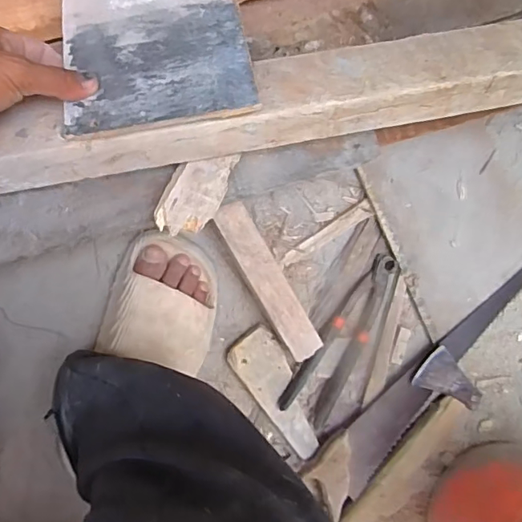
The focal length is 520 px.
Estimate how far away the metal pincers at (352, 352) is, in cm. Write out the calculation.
Opposite edges: (399, 265), (310, 421)
Real size ≈ 21.9 cm
Size in the image = √((399 - 310)² + (421 - 265)²) = 180 px
Distance from the camera = focal length · real size / size in the image = 520 · 21.9 / 180 = 63.3 cm
